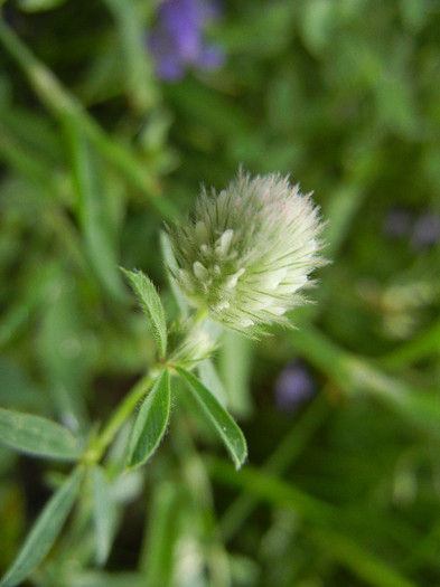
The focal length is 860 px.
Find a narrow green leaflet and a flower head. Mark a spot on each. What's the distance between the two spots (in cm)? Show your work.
Narrow green leaflet: at (217, 417), depth: about 7.4 cm
Flower head: at (247, 252), depth: about 6.9 cm
Offset in the image plane: about 1.4 cm
Depth offset = 7.4 - 6.9 = 0.5 cm
Total distance = sqrt(offset in the image plane^2 + depth offset^2) = sqrt(1.4^2 + 0.5^2) = 1.5 cm
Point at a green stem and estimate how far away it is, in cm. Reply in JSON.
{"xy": [120, 417], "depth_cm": 7.9}
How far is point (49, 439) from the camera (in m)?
0.09
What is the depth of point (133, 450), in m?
0.07
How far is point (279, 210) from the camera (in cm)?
6.8
